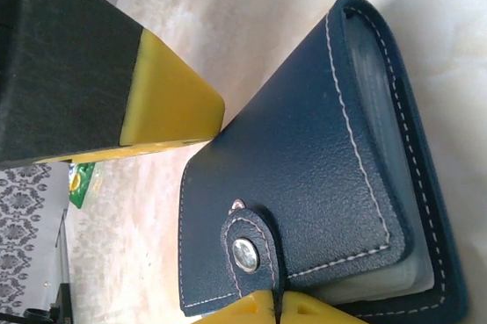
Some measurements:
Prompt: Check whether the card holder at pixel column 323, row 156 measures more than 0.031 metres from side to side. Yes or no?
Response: yes

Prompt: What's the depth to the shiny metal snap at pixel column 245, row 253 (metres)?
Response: 0.095 metres

